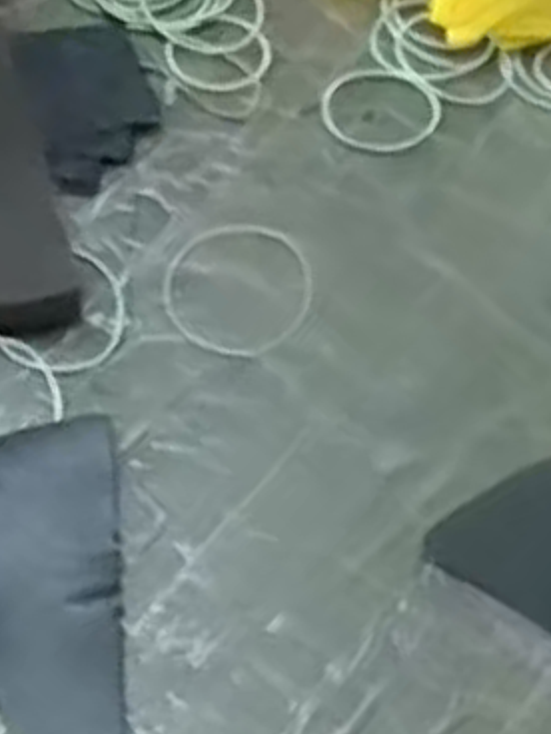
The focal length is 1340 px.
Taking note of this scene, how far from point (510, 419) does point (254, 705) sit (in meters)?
0.128

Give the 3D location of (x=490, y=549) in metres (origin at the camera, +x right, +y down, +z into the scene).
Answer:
(0.068, 0.058, 0.427)

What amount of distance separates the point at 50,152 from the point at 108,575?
160 mm

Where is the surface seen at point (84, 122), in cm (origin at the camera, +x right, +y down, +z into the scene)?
(-7.1, -9.1, 49.5)

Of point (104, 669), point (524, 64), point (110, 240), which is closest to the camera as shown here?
point (104, 669)

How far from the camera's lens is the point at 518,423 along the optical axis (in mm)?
448

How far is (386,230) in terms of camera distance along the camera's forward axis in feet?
1.607

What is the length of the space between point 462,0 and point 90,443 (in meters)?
0.240

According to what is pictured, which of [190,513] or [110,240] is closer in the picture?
[190,513]

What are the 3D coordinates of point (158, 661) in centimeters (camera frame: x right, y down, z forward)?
(-3.5, 8.7, 40.4)

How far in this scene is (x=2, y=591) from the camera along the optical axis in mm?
407

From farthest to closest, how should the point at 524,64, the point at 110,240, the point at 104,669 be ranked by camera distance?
the point at 524,64 > the point at 110,240 > the point at 104,669

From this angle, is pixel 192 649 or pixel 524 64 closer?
pixel 192 649

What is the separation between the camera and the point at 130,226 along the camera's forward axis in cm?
48.7

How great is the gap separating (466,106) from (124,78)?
0.441ft

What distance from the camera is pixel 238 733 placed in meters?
0.394

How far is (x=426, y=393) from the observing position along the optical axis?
0.452 m

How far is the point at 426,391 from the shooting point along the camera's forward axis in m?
0.452

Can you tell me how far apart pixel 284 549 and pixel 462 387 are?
8.4 cm

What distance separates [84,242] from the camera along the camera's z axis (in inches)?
18.72

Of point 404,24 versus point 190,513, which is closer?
point 190,513

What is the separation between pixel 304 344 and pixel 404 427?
0.151 ft

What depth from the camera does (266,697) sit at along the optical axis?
0.400 meters
